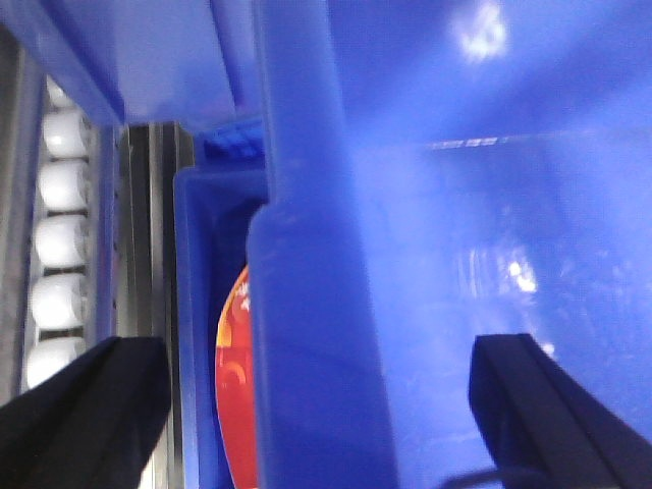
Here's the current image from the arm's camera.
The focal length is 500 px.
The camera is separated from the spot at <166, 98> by 270 millimetres.
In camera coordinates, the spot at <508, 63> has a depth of 237 millimetres.
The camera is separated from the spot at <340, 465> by 85 millimetres.
